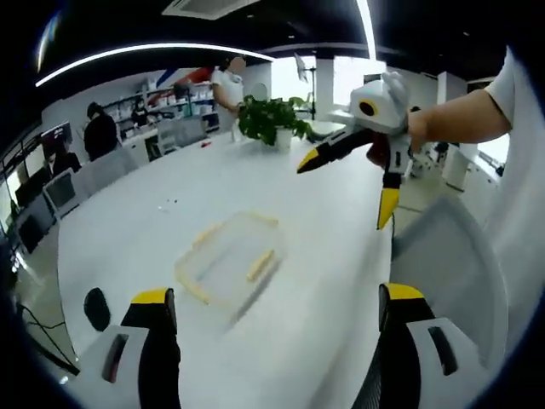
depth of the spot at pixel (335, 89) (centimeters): 423.8
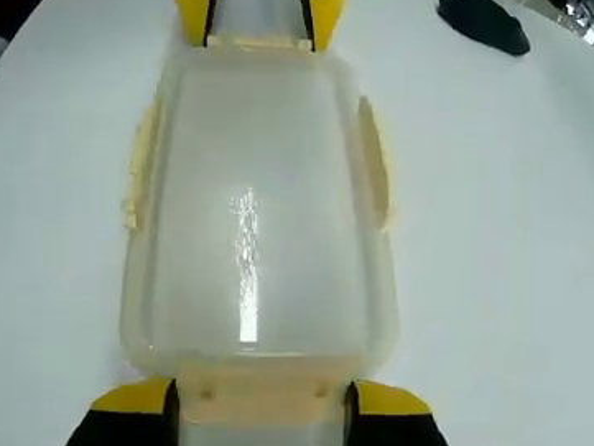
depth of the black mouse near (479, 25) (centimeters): 25.3
